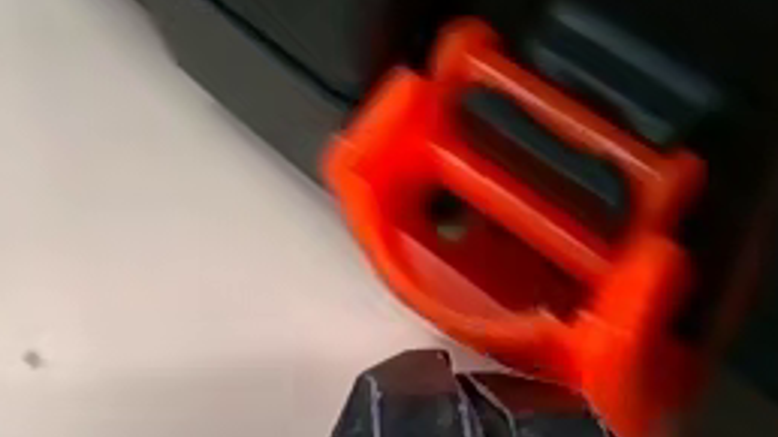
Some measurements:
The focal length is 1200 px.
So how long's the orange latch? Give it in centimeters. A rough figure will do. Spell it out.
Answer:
three centimetres
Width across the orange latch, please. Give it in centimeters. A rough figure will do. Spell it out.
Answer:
two centimetres
